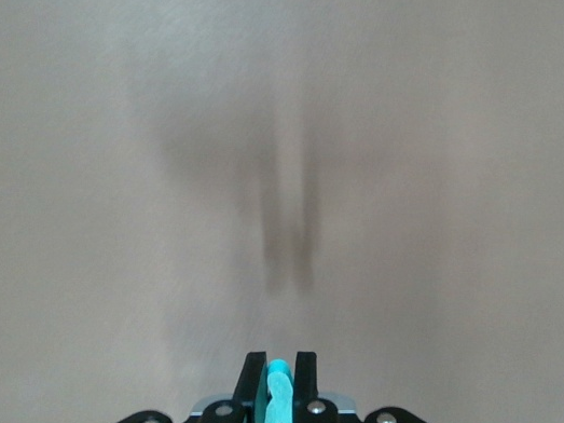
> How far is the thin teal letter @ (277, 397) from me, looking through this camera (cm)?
Maybe 15cm.
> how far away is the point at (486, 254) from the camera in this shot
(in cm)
Somewhere near 22cm.
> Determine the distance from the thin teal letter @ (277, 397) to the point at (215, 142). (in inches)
It's about 4in.
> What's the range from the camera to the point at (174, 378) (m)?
0.22m.
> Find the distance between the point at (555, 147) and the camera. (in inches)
About 8in from the camera.
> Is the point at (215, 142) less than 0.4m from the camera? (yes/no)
yes
